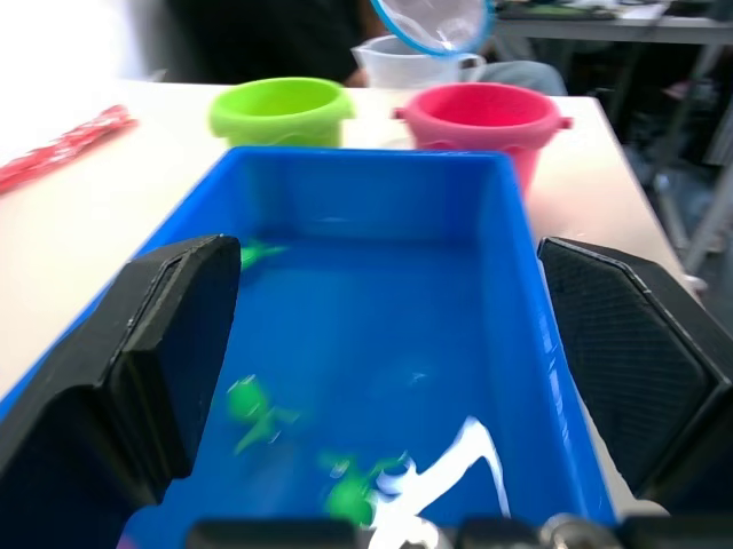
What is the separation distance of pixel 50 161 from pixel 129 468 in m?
0.575

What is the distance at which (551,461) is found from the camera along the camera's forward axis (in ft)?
0.480

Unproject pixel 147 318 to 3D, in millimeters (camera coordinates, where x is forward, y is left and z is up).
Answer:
(61, 29, -7)

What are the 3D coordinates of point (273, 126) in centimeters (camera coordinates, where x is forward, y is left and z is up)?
(35.0, 7.0, 11.2)

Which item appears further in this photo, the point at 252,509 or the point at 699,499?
the point at 252,509

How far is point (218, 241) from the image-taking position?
0.085 meters

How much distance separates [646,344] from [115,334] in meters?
0.074

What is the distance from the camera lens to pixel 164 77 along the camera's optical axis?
0.882 metres

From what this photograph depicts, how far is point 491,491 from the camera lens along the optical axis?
190 mm

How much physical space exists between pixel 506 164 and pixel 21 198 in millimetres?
489

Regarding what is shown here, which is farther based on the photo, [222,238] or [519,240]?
[519,240]

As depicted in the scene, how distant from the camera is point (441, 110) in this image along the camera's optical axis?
39.1cm

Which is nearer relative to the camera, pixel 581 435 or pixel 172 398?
pixel 172 398

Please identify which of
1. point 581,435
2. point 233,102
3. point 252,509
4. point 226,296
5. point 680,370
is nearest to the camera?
point 680,370

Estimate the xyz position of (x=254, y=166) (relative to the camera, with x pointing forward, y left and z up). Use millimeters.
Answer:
(331, 80, 76)

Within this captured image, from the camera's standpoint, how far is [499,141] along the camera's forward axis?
1.022ft

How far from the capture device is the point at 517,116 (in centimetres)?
39.0

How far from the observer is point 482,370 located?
243mm

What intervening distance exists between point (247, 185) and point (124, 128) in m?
0.403

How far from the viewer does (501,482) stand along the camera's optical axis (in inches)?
7.62

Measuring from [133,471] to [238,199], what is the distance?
0.277 metres

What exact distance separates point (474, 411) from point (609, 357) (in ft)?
0.526

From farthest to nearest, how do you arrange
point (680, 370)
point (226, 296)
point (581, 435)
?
point (581, 435) > point (226, 296) > point (680, 370)
